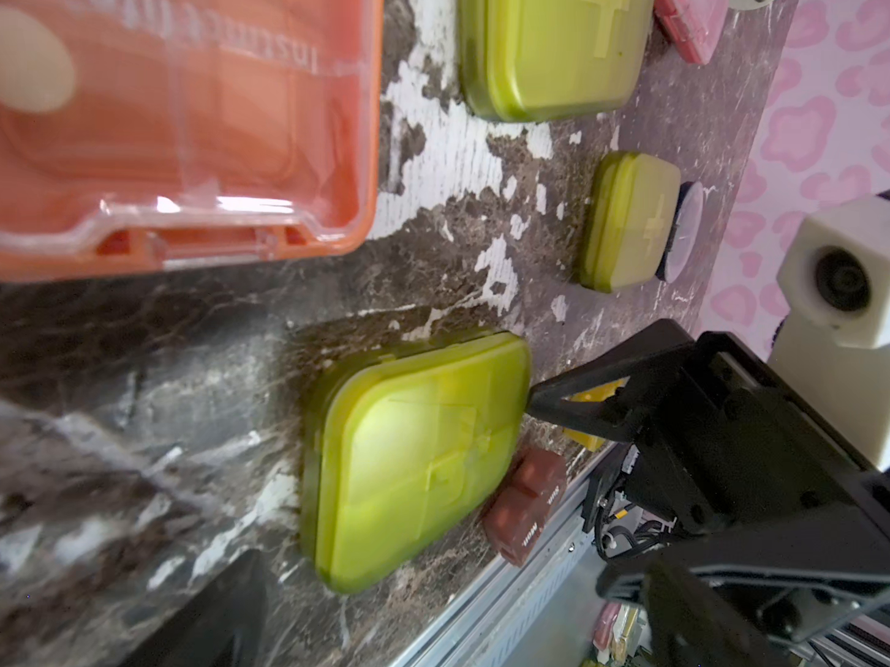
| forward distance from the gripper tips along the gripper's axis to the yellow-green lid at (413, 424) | 0.036 m. |
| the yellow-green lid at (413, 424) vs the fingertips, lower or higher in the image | Higher. |
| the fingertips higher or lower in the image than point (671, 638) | Higher. |
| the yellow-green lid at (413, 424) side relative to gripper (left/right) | Left. |
